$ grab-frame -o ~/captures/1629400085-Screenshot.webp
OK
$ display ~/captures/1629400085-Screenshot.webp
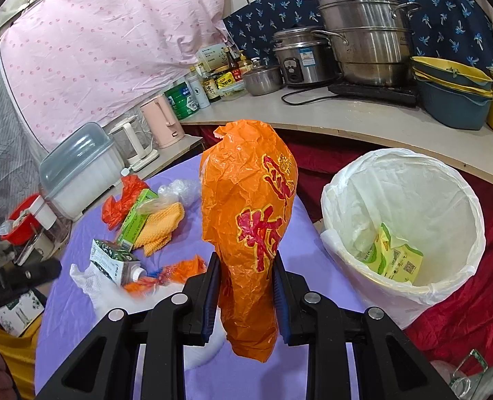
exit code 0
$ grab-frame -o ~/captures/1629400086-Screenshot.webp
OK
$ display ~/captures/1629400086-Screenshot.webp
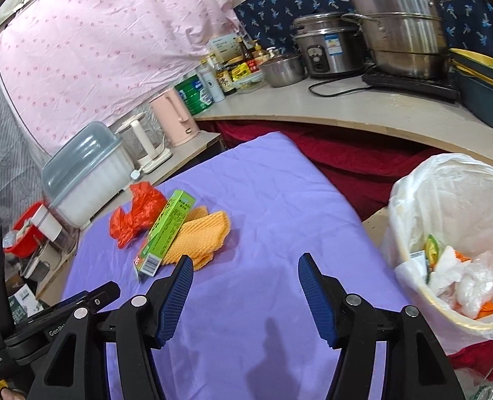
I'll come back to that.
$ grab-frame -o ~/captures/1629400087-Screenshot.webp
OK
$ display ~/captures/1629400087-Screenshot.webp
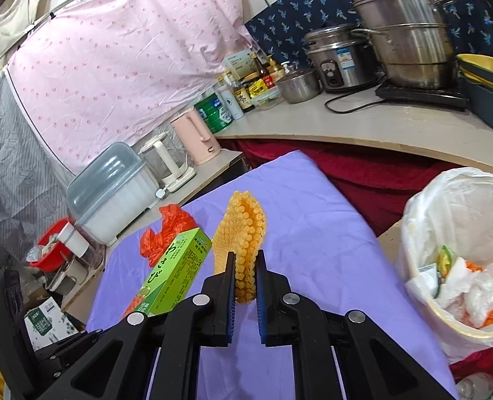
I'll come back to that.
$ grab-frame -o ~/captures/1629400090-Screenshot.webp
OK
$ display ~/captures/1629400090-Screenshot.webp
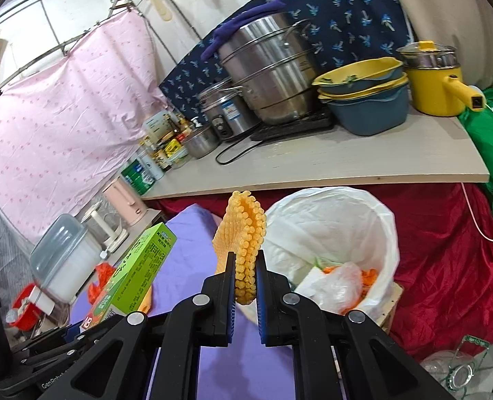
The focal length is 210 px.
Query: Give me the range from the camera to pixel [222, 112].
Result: approximately 0.802 m
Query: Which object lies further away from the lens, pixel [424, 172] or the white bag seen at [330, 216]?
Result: the white bag seen at [330, 216]
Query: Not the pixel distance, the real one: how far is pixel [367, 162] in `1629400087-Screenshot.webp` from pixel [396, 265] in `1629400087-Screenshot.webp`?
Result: approximately 0.341 m
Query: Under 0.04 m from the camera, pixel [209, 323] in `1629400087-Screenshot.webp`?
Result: no
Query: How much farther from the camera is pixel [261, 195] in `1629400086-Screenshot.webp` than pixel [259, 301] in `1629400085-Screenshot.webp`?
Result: 0.265 m
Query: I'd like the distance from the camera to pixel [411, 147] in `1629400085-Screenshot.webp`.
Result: approximately 0.291 m
